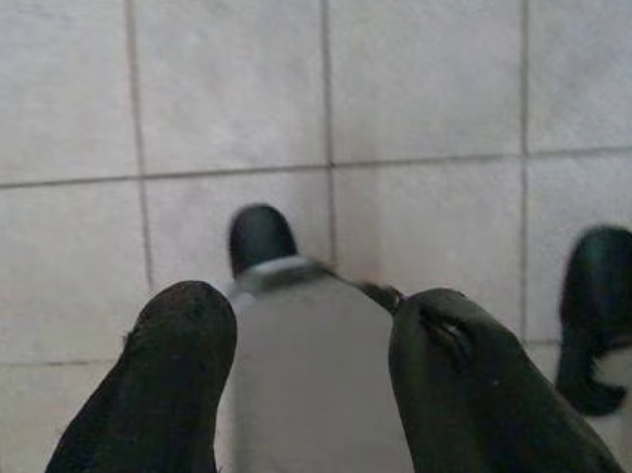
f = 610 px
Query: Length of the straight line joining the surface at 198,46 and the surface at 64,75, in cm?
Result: Roughly 14.4 centimeters.
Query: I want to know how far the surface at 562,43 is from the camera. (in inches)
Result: Roughly 24.8 inches from the viewpoint.
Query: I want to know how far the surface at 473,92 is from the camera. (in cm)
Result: I'd say 63.1 centimeters.
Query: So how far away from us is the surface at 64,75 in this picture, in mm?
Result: Approximately 621 millimeters.
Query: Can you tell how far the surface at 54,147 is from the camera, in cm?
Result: Approximately 62.7 centimeters.
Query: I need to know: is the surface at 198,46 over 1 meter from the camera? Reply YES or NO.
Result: NO
